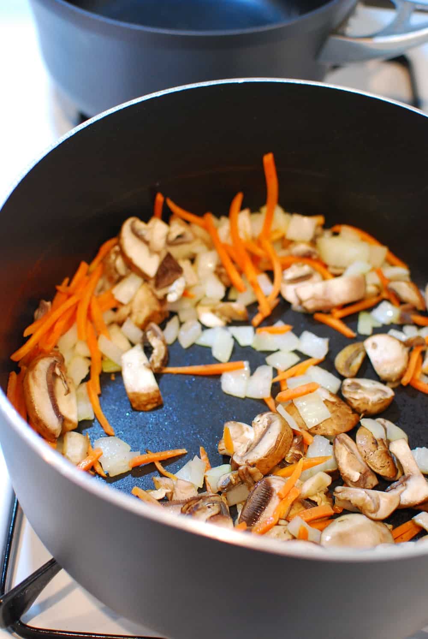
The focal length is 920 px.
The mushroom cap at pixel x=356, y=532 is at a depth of 40.7 cm.
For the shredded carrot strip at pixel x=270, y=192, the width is 0.6 cm.
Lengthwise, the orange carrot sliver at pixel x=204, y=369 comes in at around 4.5 cm.
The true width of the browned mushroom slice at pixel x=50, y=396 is 2.4 cm.
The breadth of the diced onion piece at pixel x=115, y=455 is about 1.7 cm.
